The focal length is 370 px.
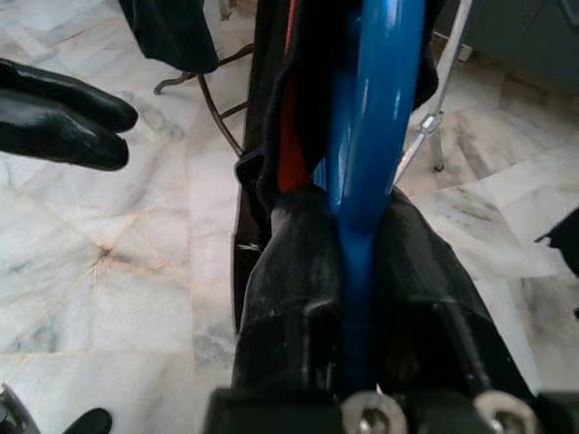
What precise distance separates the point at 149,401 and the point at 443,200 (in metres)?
0.99

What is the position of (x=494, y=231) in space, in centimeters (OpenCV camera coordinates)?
(62.2, 6.3, 110.0)

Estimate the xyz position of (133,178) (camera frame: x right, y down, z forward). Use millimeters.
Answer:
(-497, -104, 1161)

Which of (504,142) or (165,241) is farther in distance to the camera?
(504,142)

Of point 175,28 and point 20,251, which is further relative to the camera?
point 20,251

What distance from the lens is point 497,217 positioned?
1137 millimetres

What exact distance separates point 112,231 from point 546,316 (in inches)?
47.09

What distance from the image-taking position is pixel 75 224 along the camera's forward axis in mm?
1046

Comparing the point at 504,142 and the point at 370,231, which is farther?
the point at 504,142

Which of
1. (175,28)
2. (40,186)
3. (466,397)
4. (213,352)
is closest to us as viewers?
(466,397)

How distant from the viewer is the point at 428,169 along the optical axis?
1256 millimetres

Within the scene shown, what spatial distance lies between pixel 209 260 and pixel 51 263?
0.42 metres

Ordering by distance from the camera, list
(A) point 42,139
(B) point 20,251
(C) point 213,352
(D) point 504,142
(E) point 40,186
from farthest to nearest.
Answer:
1. (D) point 504,142
2. (E) point 40,186
3. (B) point 20,251
4. (C) point 213,352
5. (A) point 42,139

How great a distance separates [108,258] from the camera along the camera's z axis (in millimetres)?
987

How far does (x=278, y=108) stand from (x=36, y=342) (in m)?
1.01

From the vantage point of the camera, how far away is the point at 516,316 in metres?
0.93

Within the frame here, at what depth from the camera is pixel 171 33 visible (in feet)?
1.76

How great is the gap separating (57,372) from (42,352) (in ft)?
0.22

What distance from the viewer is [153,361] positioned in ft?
2.72

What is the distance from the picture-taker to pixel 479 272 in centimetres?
100.9

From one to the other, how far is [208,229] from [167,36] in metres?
0.61

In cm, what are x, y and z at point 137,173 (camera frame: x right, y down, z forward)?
(-49.1, -12.3, 117.4)

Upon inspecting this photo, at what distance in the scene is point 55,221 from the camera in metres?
1.05
